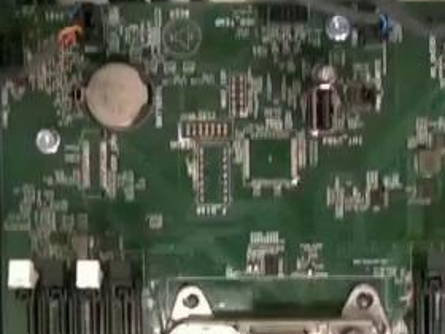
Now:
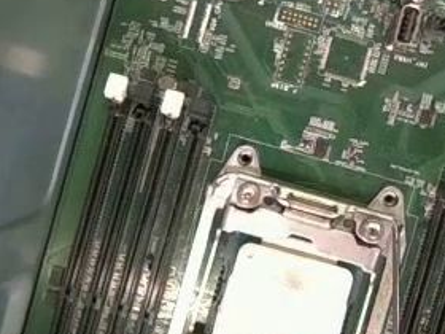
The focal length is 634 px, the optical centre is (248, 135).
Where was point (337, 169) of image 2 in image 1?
[296, 283]
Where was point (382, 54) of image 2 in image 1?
[308, 142]
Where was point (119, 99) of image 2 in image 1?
[29, 285]
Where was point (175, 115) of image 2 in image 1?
[95, 286]
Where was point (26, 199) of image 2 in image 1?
out of view
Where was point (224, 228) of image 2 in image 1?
out of view
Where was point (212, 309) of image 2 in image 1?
out of view
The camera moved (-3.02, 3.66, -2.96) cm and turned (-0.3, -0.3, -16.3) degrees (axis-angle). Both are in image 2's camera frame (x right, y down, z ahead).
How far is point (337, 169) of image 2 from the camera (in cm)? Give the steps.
Match in image 1: (296, 283)
Lens distortion: small
Without the rotation = (296, 283) rotated by (0.3, 0.3, 16.3) degrees = (256, 288)
Parallax in y = 288 - 169 = 119 px
Pixels from centre = 288 - 135 = 153 px
Depth = (focal length · move down - pixels from centre · move ahead) / parallax = (634 · 3.66 - 153 · (-2.96)) / 119 = (2320.44 - (-452.88)) / 119 = 2773.32 / 119 = 23.3 cm
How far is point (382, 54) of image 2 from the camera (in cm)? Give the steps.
Match in image 1: (308, 142)
Lens distortion: small
Without the rotation = (308, 142) rotated by (0.3, 0.3, 16.3) degrees = (307, 156)
Parallax in y = 156 - 54 = 102 px
Pixels from centre = 156 - 135 = 21 px
Depth = (focal length · move down - pixels from centre · move ahead) / parallax = (634 · 3.66 - 21 · (-2.96)) / 102 = (2320.44 - (-62.16)) / 102 = 2382.6 / 102 = 23.4 cm
